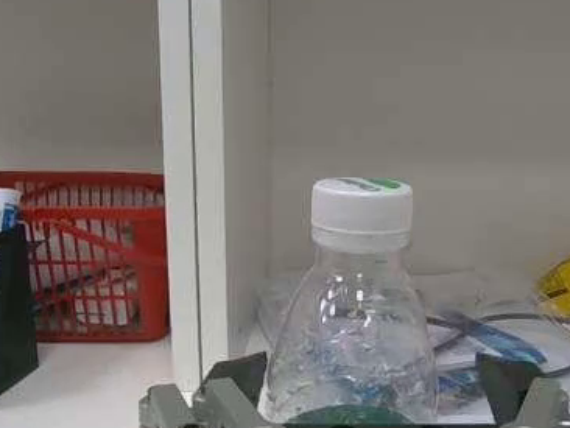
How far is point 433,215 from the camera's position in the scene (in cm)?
61.8

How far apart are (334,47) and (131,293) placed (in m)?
0.30

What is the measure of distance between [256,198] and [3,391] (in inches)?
9.28

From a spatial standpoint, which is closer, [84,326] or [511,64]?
[84,326]

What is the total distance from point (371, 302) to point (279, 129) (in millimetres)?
448

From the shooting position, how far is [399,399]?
0.18 metres

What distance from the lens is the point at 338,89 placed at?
23.72 inches

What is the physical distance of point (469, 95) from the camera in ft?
1.94

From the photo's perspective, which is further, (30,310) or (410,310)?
(30,310)

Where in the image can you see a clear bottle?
(354, 315)

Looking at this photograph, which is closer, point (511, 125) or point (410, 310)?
point (410, 310)

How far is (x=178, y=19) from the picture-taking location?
1.222 feet

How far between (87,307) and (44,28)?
0.966ft

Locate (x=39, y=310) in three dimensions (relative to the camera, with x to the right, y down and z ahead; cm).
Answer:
(-19.0, 7.6, 49.2)

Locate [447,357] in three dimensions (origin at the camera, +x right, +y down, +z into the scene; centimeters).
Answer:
(10.8, 9.5, 39.3)

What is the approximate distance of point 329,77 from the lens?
0.60m

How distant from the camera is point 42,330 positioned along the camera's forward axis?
50.0 centimetres

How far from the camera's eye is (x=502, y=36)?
575mm
